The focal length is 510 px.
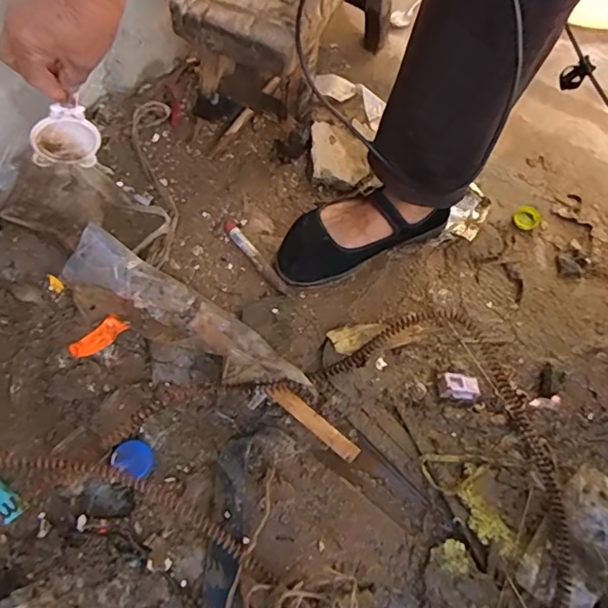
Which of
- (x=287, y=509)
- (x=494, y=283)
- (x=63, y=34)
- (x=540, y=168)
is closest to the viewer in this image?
(x=63, y=34)

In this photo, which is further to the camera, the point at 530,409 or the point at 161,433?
the point at 530,409

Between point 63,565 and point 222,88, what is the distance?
576mm

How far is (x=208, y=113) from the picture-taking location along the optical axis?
28.61 inches

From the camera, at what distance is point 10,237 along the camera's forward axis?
600mm

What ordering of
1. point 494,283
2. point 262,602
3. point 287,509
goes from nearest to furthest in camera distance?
point 262,602, point 287,509, point 494,283

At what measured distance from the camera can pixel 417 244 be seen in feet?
2.16

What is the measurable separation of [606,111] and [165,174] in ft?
2.27

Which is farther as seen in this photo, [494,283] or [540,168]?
[540,168]

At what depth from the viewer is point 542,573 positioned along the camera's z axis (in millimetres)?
488

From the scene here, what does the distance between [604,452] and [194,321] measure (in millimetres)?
480

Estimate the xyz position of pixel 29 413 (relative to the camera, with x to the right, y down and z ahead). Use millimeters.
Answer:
(-284, 113, 526)

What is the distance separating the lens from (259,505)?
50.7 centimetres

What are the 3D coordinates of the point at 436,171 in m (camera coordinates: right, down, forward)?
(0.139, -0.139, 0.533)

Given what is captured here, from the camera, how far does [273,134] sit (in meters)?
0.73

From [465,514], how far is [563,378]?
21.0 cm

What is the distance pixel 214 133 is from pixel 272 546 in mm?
531

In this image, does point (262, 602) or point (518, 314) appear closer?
point (262, 602)

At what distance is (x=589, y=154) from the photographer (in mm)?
760

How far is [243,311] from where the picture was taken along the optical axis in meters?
0.59

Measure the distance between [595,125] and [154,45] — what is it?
67.8 centimetres

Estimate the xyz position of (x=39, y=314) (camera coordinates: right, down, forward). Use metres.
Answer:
(-0.299, 0.012, 0.573)

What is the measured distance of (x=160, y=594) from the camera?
45.9cm
